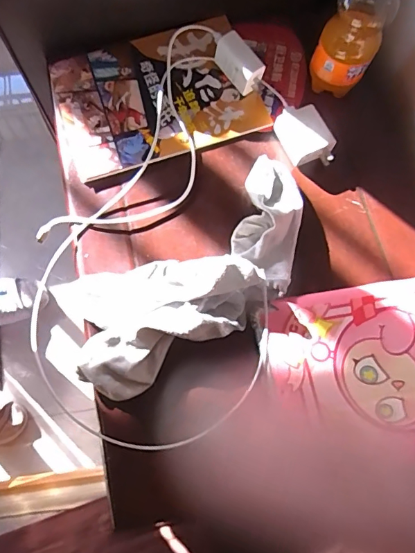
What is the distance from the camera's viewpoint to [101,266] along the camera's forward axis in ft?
1.550

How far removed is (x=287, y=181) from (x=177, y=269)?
0.527 feet

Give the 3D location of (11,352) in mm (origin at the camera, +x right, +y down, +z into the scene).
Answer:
(-488, 186, 1065)

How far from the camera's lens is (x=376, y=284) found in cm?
47.2

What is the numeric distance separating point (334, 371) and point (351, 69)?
1.050 ft

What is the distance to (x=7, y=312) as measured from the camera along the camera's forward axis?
37.43 inches

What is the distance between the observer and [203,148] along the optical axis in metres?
0.511

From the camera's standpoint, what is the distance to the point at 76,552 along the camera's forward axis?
2.056 ft

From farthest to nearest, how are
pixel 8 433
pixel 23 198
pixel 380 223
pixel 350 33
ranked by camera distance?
pixel 23 198
pixel 8 433
pixel 380 223
pixel 350 33

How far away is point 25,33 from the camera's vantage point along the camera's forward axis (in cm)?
50.0

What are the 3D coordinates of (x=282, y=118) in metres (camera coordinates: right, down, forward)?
(0.086, -0.184, 0.500)

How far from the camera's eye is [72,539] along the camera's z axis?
0.629 metres

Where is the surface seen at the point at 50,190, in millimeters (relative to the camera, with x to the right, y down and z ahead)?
(-393, -218, 1051)

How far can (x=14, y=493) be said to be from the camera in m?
0.655

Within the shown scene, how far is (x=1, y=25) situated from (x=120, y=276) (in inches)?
13.58

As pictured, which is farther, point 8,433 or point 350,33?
point 8,433

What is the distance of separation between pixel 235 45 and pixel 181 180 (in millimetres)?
170

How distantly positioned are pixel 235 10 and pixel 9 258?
0.794m

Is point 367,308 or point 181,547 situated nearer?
point 367,308

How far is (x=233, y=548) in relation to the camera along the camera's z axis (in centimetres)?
61.5

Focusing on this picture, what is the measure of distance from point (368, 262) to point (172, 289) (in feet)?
0.707

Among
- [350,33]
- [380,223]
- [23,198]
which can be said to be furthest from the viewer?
[23,198]

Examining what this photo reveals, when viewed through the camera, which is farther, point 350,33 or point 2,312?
point 2,312
